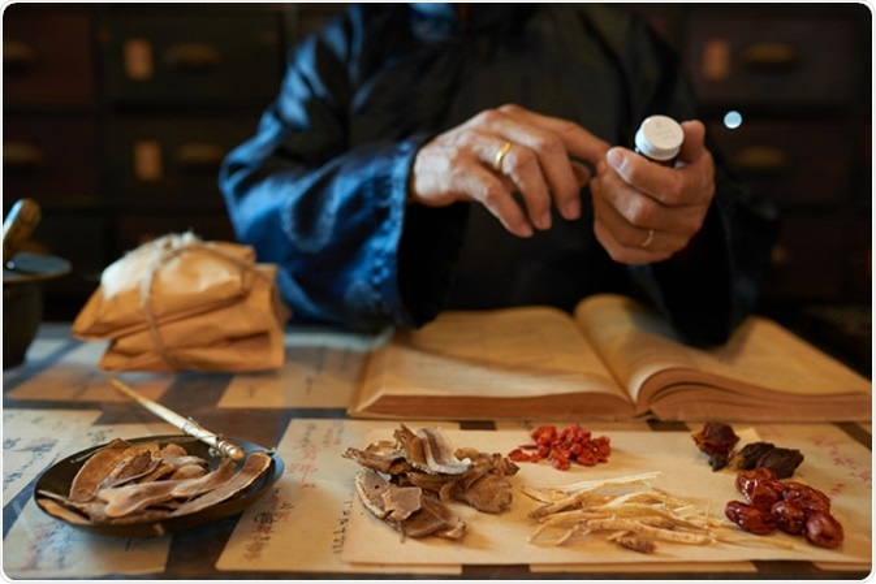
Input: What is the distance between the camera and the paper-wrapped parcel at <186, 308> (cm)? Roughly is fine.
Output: About 96 cm.
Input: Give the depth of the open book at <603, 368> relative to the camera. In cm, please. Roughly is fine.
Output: The depth is 93 cm.
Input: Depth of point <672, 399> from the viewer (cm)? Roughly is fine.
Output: Estimated at 89 cm.
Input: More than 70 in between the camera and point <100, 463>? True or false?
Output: false
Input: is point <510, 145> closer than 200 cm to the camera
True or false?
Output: true
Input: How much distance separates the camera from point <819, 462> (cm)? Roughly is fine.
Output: About 81 cm.
